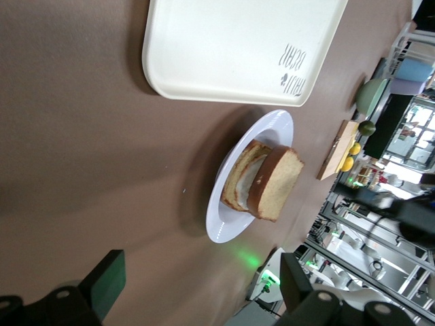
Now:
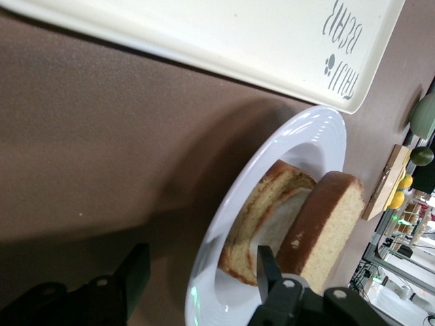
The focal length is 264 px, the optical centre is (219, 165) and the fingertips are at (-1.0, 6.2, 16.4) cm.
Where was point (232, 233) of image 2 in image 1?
[228, 179]
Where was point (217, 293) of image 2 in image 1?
[219, 214]
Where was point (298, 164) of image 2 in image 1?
[264, 140]
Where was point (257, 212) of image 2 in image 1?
[240, 167]
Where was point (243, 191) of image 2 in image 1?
[235, 156]
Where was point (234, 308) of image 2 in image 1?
[227, 223]
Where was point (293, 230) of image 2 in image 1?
[257, 175]
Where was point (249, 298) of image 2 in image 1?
[236, 218]
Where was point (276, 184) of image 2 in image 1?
[251, 152]
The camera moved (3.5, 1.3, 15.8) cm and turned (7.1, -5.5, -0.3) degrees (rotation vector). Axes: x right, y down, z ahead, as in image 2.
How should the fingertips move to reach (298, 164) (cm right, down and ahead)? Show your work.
In image 1: (264, 140)
Lens distortion: small
Without the rotation = (264, 140) rotated by (-7.1, 5.5, 0.3) degrees = (290, 173)
Shift in y = 173 - 164 = 9 px, too small to triangulate
Depth by eye ~ 23.8 cm
Right of the camera = (x - centre x) * depth / focal length = (298 - 219) * 23.8 / 264 = 7.1 cm
Down from the camera = (y - centre y) * depth / focal length = (164 - 165) * 23.8 / 264 = -0.1 cm
Offset = (right, down, depth) - fingertips = (7.1, -0.1, 23.8) - (-1.0, 6.2, 16.4) = (8.1, -6.3, 7.4) cm
Between the fingers? no
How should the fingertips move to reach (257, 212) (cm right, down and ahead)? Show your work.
In image 1: (240, 167)
Lens distortion: small, but the point shifts too little to triangulate reliably
Depth by eye ~ 19.6 cm
Right of the camera = (x - centre x) * depth / focal length = (257 - 219) * 19.6 / 264 = 2.8 cm
Down from the camera = (y - centre y) * depth / focal length = (212 - 165) * 19.6 / 264 = 3.5 cm
Offset = (right, down, depth) - fingertips = (2.8, 3.5, 19.6) - (-1.0, 6.2, 16.4) = (3.8, -2.7, 3.2) cm
Between the fingers? no
